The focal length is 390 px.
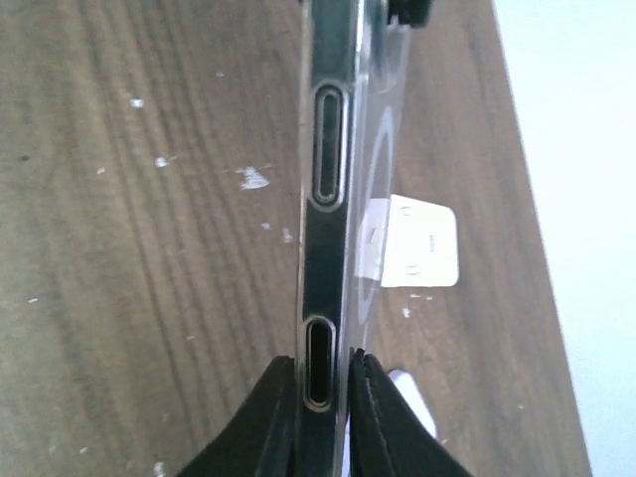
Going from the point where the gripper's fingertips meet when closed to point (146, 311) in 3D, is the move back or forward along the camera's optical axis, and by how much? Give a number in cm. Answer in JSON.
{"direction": "forward", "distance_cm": 10.2}

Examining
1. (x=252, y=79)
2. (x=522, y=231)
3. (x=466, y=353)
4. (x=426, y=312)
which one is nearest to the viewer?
(x=252, y=79)

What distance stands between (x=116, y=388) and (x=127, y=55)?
171mm

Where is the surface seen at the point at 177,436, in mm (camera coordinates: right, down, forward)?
(-72, 103, 200)

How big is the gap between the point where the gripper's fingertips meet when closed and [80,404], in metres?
0.141

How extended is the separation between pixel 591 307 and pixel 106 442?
1.909 ft

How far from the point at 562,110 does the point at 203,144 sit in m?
0.477

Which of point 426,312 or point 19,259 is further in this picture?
point 426,312

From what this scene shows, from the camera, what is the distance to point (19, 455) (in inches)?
6.28

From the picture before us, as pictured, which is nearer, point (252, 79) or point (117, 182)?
point (117, 182)

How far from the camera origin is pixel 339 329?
2.90 inches

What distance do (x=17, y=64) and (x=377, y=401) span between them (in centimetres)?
20.9

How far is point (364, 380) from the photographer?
76 millimetres

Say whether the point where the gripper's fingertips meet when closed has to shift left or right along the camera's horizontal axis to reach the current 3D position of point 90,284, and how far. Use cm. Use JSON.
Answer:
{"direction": "left", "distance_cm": 10.9}

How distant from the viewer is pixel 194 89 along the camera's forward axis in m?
0.227

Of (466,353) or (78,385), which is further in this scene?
(466,353)

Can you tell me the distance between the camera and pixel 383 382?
0.075 meters

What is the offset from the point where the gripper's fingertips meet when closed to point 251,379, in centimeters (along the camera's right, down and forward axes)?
(-4.0, 5.0, 13.6)

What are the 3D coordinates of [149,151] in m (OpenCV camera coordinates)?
(-0.089, -0.047, 0.207)

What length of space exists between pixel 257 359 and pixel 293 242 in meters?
0.078

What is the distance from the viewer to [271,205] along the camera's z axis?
0.832 ft

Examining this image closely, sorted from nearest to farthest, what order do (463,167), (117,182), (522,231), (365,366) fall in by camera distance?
(365,366) → (117,182) → (463,167) → (522,231)

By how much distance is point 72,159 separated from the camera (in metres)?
0.183

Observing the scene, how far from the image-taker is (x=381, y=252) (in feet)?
0.944

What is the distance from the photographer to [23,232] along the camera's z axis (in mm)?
168

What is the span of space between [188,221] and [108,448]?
0.117m

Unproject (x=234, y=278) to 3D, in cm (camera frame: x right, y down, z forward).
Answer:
(-4.9, 2.4, 23.1)
